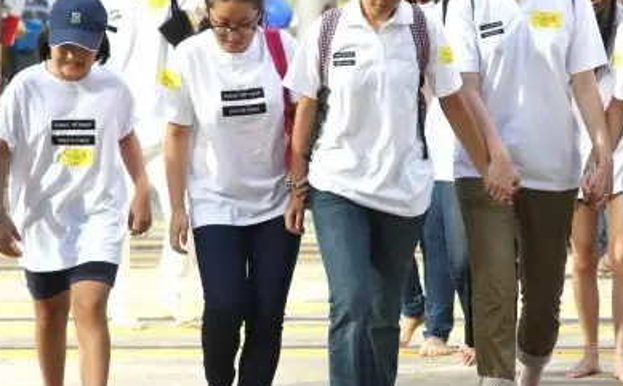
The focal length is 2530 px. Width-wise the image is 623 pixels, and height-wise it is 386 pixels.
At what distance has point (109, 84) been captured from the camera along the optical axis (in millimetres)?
8634

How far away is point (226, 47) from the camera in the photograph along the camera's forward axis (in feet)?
27.8

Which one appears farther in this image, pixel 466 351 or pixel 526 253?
pixel 466 351

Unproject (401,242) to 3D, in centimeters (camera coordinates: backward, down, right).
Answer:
(-830, 16, 29)

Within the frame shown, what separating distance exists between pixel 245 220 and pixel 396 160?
0.63 meters

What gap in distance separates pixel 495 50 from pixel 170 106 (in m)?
1.11

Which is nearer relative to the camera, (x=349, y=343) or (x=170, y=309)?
(x=349, y=343)

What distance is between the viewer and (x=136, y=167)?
874 centimetres

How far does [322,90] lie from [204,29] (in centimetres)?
161

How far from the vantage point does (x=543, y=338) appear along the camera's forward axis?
8883 millimetres

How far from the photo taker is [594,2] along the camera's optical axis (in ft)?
33.1

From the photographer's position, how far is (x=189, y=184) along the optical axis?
28.1 ft

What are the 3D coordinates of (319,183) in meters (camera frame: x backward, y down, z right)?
(-8.19, -0.03, 0.03)

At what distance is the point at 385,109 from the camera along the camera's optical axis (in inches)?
318

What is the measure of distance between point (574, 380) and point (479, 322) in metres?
1.81

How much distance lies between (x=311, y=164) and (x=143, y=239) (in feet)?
26.8

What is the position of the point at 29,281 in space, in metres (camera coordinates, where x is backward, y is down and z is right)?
(-8.74, 0.30, -0.97)

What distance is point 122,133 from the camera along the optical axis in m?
8.68

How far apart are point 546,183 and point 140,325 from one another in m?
3.82

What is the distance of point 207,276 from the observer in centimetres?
846

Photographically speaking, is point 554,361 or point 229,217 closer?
point 229,217
